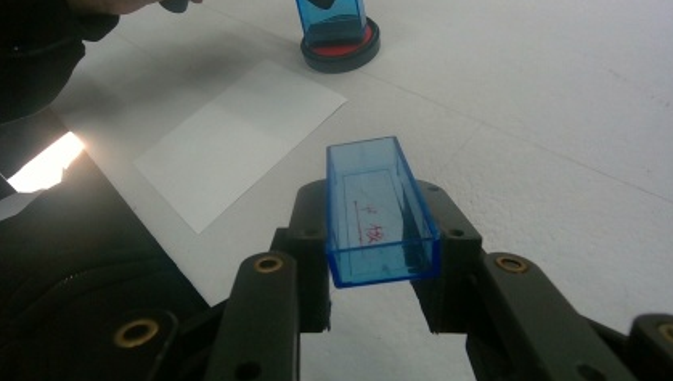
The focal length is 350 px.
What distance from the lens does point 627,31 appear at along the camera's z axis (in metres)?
0.26

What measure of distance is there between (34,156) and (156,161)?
0.454 ft

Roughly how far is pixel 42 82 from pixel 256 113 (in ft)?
0.57

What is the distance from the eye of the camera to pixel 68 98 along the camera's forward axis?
13.74 inches

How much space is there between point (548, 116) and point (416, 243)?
20.2 centimetres

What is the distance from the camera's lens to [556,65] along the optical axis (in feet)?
0.82

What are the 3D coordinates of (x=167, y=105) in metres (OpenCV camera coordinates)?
(-0.151, -0.076, 0.311)

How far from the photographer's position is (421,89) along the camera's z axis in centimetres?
26.2

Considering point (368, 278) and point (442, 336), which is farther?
point (442, 336)

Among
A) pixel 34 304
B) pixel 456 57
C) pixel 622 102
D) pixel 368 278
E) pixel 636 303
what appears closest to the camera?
pixel 368 278

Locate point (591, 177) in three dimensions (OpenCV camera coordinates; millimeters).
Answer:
(145, -7, 196)

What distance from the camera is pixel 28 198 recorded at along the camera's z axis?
0.28m

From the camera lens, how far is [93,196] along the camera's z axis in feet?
0.87

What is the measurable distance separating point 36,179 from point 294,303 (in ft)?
1.12

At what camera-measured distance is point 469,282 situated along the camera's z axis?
0.07 meters

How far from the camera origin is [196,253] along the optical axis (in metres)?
0.22

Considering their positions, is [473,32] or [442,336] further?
[473,32]

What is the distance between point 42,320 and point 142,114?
18.3 centimetres

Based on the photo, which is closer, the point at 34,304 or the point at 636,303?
the point at 636,303

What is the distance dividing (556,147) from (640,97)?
68 millimetres

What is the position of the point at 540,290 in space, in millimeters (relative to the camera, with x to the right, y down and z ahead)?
(37, 18, 63)

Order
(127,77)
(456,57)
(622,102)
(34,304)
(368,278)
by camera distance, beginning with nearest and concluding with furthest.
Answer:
(368,278) < (34,304) < (622,102) < (456,57) < (127,77)

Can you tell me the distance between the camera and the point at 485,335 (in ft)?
0.23
